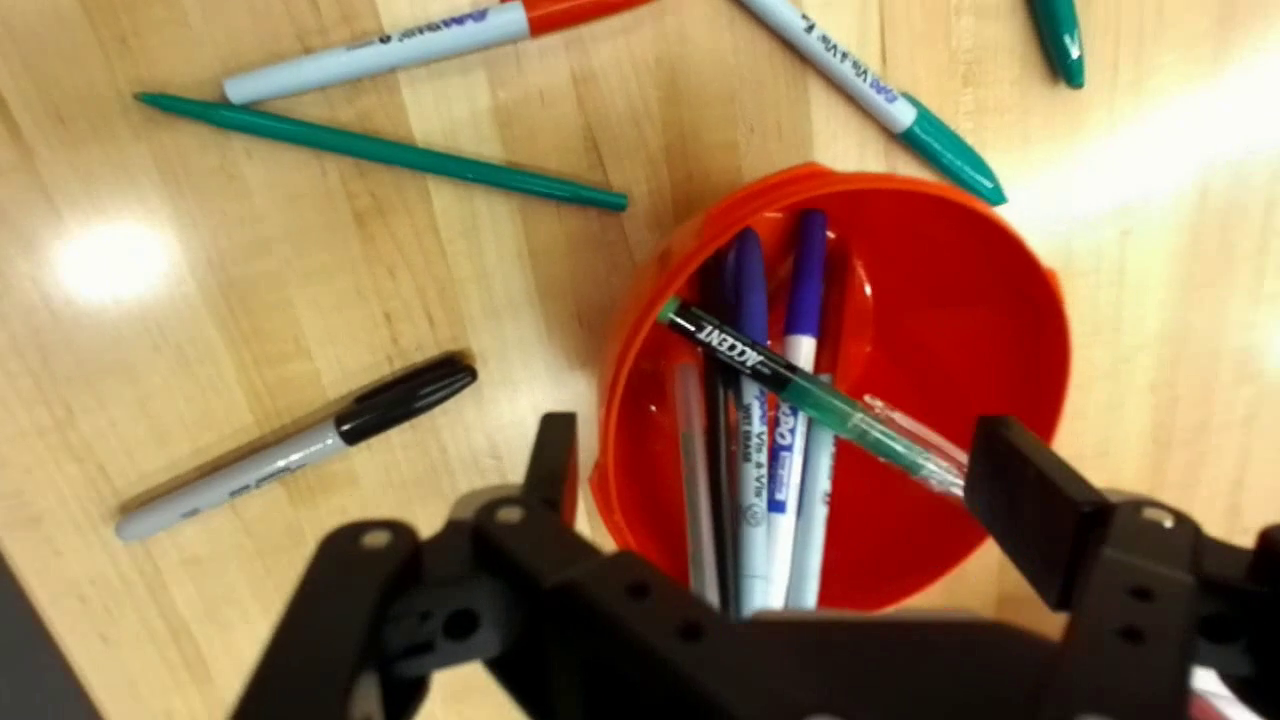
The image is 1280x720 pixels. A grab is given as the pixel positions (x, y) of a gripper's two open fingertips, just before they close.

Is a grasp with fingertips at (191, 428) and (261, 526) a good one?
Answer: Yes

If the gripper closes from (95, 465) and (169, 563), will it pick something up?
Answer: No

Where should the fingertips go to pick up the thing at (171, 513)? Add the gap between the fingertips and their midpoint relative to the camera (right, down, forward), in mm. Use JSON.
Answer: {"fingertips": [[273, 407], [327, 481]], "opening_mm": 34, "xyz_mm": [-123, 31, 264]}

